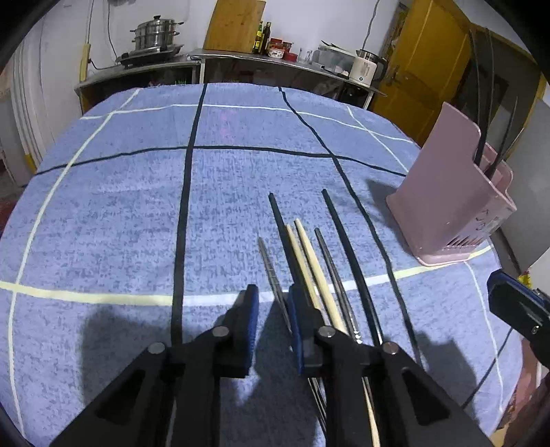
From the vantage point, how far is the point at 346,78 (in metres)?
0.898

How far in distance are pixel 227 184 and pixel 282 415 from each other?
0.175 metres

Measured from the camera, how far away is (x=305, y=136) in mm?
260

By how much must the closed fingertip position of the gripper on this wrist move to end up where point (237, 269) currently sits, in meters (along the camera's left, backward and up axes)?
(0.022, -0.002, 0.014)

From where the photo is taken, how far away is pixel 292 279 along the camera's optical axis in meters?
0.137

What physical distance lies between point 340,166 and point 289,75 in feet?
4.396

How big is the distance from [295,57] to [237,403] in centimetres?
155.7

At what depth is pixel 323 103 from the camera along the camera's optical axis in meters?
0.393

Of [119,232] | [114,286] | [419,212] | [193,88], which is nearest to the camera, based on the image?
[114,286]

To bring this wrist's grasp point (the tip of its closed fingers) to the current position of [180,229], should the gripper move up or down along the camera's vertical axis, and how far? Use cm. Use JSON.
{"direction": "up", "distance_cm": 4.0}

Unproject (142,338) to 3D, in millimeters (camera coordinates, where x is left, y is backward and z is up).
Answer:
(73, -93, -57)

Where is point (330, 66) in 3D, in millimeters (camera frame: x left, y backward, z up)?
(-383, -1010, 1101)

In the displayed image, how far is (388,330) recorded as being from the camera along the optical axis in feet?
0.409

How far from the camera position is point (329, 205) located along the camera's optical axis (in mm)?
186

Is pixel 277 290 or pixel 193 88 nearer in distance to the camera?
pixel 277 290

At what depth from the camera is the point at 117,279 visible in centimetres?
10.7

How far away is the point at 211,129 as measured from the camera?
231 millimetres

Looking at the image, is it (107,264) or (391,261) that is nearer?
(107,264)

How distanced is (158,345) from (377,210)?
0.709 ft

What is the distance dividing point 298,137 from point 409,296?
0.226 meters

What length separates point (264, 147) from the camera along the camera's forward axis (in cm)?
22.2

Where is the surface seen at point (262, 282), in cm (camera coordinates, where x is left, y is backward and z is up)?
(0.6, -13.1, -2.9)

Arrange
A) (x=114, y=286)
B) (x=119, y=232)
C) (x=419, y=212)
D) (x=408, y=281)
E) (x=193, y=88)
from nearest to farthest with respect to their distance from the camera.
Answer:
(x=114, y=286) < (x=119, y=232) < (x=408, y=281) < (x=419, y=212) < (x=193, y=88)

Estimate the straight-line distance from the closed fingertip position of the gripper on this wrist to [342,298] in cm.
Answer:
4.9

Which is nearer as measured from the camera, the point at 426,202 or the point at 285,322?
the point at 285,322

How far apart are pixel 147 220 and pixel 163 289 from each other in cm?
5.6

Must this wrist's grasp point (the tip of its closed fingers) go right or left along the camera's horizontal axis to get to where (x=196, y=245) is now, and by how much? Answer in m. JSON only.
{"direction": "left", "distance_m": 0.050}
